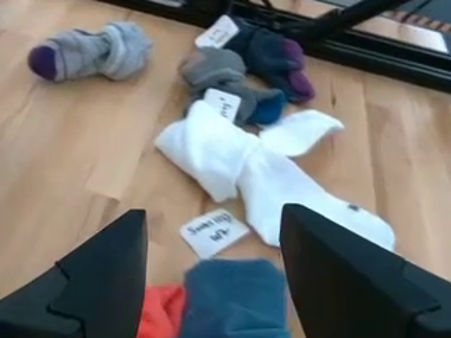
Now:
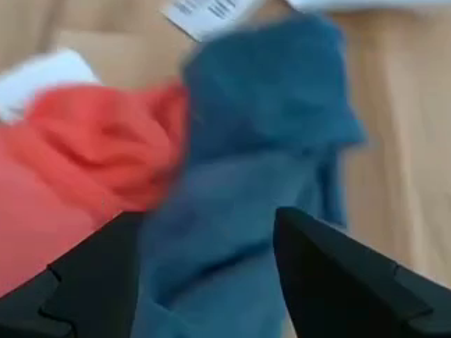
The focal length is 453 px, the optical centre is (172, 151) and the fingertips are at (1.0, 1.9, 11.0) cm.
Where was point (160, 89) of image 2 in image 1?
[169, 287]
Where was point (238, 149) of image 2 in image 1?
out of view
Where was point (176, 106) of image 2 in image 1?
[177, 301]
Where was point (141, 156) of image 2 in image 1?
[152, 334]
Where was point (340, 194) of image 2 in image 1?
out of view
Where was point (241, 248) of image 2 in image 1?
out of view
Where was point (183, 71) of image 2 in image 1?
[184, 276]
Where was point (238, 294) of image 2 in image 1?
out of view
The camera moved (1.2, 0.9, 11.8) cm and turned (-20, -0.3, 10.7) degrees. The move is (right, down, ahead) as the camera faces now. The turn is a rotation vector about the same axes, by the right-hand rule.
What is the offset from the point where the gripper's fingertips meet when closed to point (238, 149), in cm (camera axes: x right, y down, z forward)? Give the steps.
In image 1: out of view, so can't triangulate
Depth: about 16.9 cm
Right of the camera = (x - centre x) * depth / focal length = (238 - 172) * 16.9 / 453 = 2.5 cm
Down from the camera = (y - centre y) * depth / focal length = (149 - 151) * 16.9 / 453 = -0.1 cm
Offset = (right, down, depth) - fingertips = (2.5, -0.1, 16.9) - (1.0, 1.9, 11.0) = (1.5, -2.0, 5.9) cm
Between the fingers? no
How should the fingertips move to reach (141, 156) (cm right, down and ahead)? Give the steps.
In image 1: (152, 334)
Lens distortion: small
Without the rotation = (152, 334) rotated by (20, 0.3, -10.7) degrees = (173, 168)
Disparity in x = 173 - 141 = 32 px
Pixels from centre = 173 - 172 = 1 px
Depth = (focal length * move right - pixels from centre * move ahead) / disparity = (453 * 1.2 - 1 * 11.8) / 32 = (543.6 - 11.8) / 32 = 531.8 / 32 = 16.6 cm
Right of the camera = (x - centre x) * depth / focal length = (141 - 172) * 16.6 / 453 = -1.1 cm
Down from the camera = (y - centre y) * depth / focal length = (156 - 151) * 16.6 / 453 = 0.2 cm
Offset = (right, down, depth) - fingertips = (-1.1, 0.2, 16.6) - (1.0, 1.9, 11.0) = (-2.1, -1.7, 5.6) cm
Between the fingers? no
